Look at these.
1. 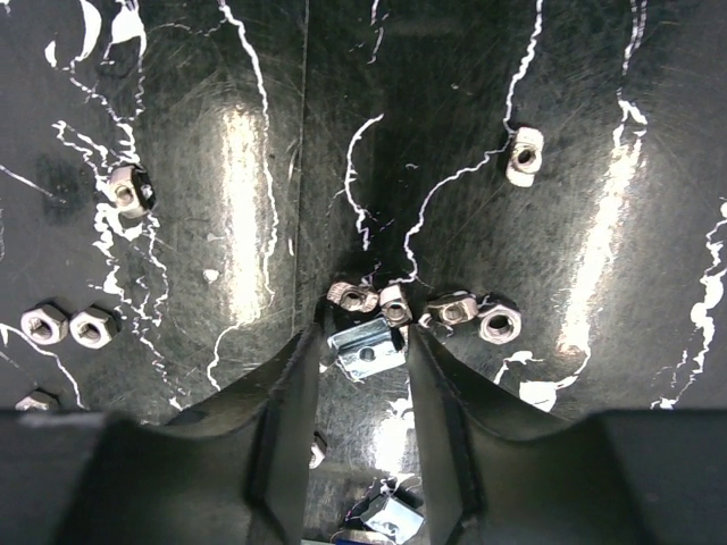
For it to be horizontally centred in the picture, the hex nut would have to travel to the right.
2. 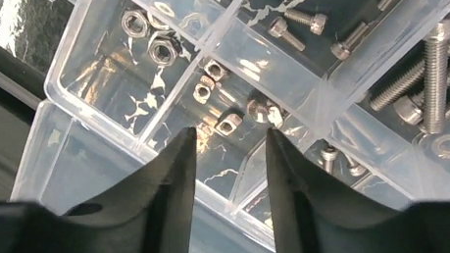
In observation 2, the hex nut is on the left.
